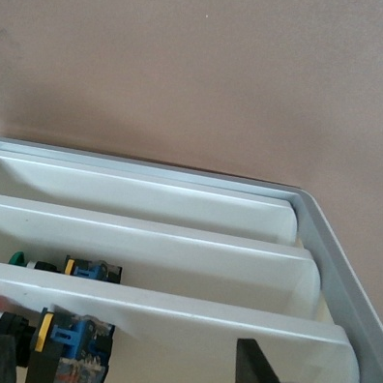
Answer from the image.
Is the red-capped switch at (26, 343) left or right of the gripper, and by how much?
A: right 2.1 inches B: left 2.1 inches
B
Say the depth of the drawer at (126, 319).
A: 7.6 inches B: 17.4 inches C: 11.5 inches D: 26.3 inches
A
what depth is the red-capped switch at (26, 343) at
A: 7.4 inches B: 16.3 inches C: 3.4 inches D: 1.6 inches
A
